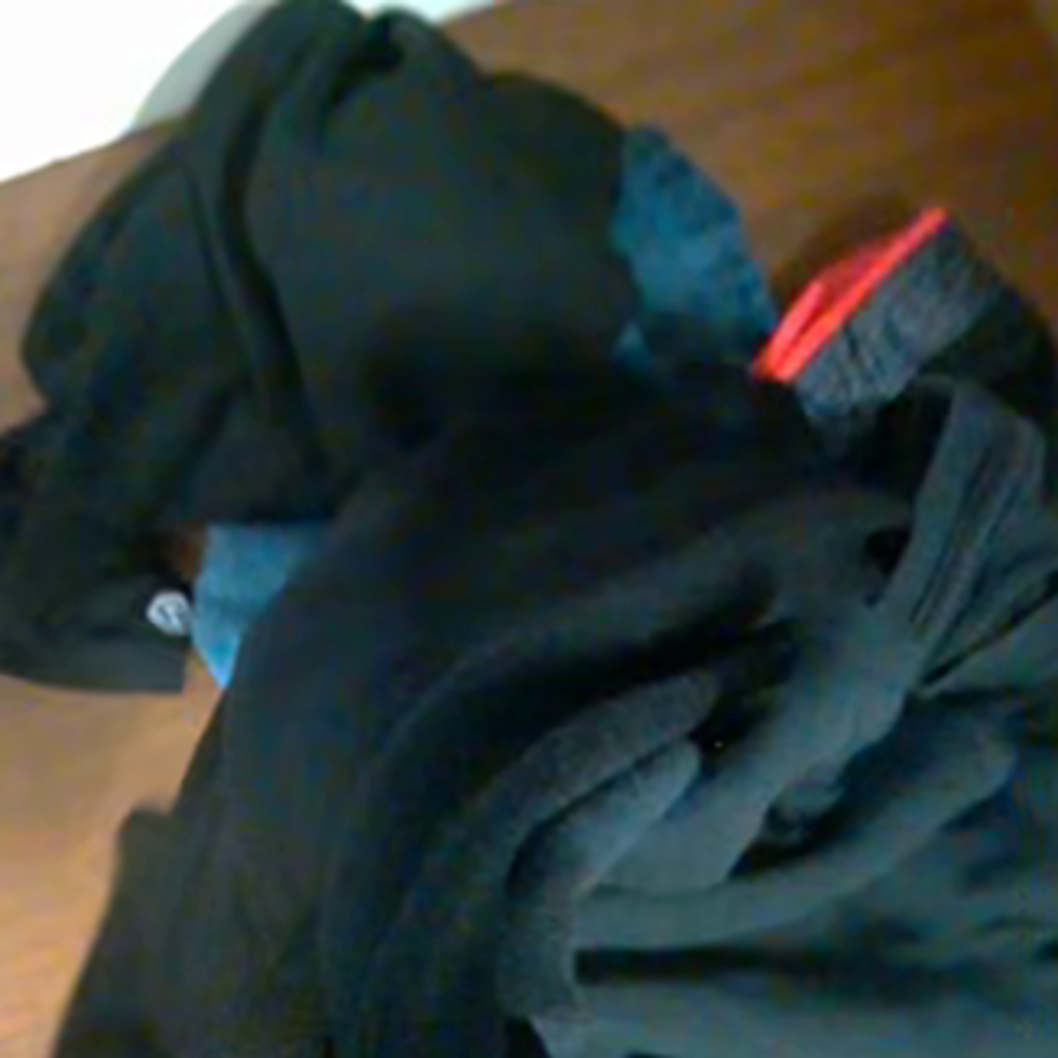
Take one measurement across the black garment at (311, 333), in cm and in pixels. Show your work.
Physical size ≈ 30.7 cm
Edges: (25, 678), (521, 82)
Size in pixels = sqrt((521 - 25)^2 + (678 - 82)^2) = 775 px
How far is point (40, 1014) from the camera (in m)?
0.426
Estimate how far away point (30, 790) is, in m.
0.444
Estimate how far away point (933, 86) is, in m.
0.471
